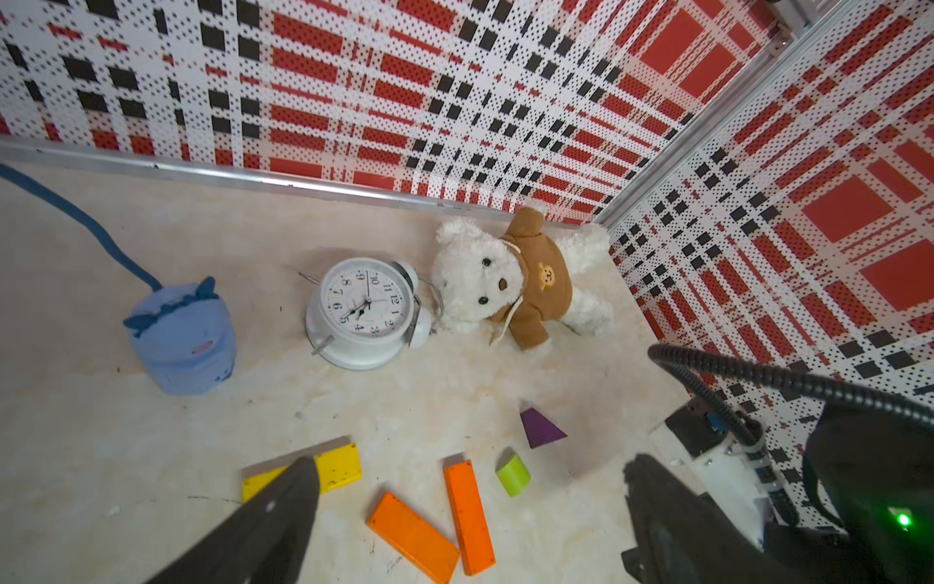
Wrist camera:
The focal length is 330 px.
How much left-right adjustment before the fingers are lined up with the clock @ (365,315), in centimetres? Left: 11.3 cm
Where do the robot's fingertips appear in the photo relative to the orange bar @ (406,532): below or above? Above
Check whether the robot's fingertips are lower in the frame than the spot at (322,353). Yes
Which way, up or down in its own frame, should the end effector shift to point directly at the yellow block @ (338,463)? Down
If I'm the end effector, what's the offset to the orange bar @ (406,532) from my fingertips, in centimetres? Left: 5.8 cm, down: 22.9 cm and forward: 10.9 cm
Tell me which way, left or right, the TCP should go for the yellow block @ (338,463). Left
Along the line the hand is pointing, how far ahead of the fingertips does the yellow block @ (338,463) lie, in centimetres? About 13.6 cm
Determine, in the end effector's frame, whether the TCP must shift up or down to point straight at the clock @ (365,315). Down
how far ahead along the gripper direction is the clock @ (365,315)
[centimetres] About 24.0 cm
